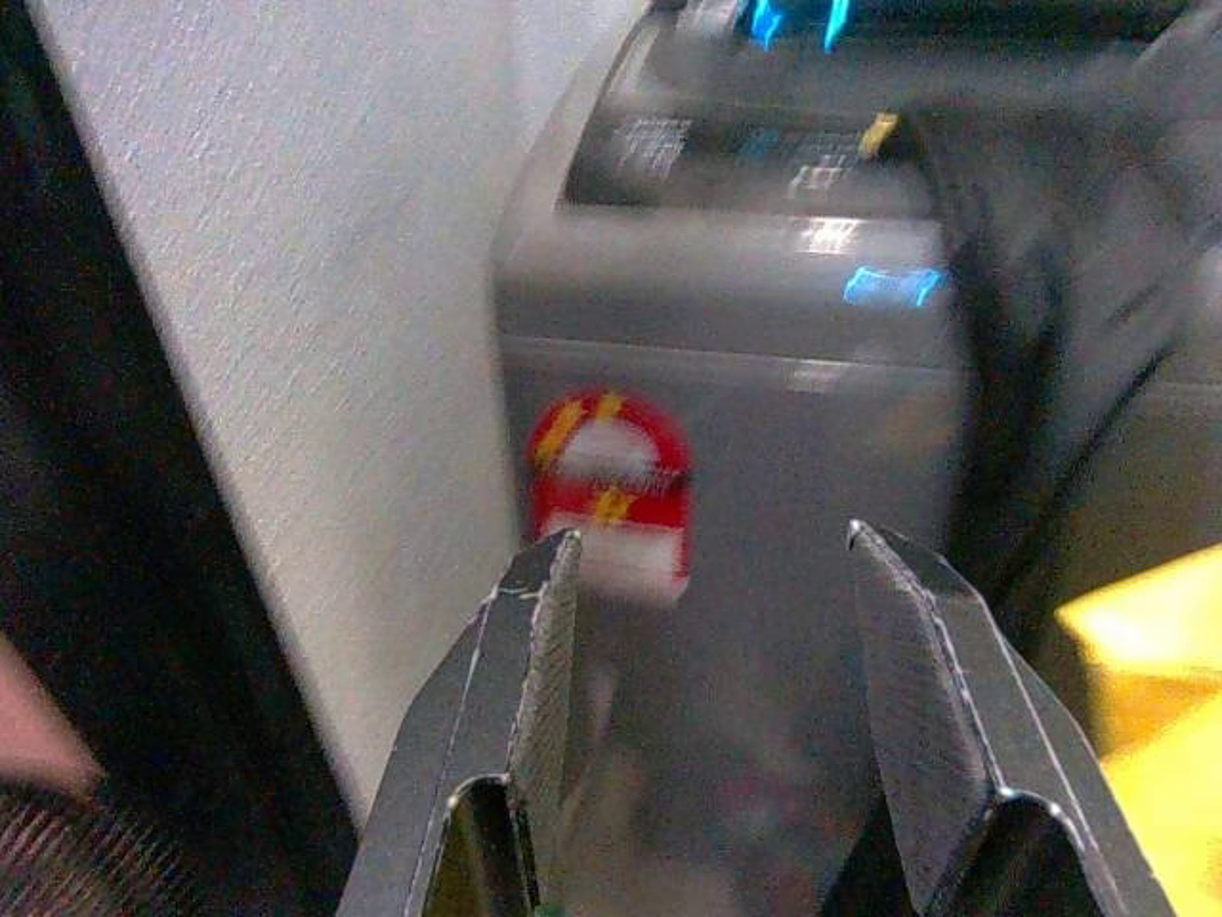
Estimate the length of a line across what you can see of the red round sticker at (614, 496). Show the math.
True span: about 7.9 cm
Edge pixels: (531, 496), (690, 496)
Span in the image = 690 - 531 = 159 px
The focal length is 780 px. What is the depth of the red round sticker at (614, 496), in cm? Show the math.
Distance = focal length * true span / span in the image = 780 * 7.9 / 159 = 38.8 cm
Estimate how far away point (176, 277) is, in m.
0.334
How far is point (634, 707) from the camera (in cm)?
46.8
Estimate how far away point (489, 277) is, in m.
0.331
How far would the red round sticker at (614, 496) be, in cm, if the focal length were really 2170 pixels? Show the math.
Distance = focal length * true span / span in the image = 2170 * 7.9 / 159 = 107.8 cm
